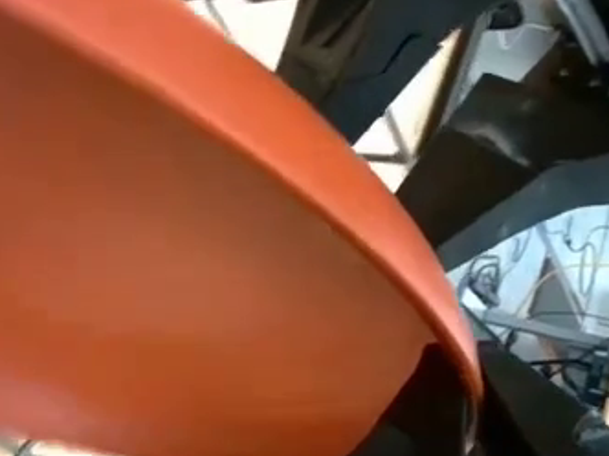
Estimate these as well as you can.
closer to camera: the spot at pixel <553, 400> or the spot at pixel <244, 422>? the spot at pixel <553, 400>
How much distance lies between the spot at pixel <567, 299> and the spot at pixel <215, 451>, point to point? approximately 3930 mm
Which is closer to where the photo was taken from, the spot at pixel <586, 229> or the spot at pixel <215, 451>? the spot at pixel <215, 451>
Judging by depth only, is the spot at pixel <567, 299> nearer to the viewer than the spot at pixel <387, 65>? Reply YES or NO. NO
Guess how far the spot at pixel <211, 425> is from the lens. approximately 163 mm
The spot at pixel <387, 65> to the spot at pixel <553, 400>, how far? approximately 58 mm
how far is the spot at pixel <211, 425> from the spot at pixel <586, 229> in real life approximately 4092 mm
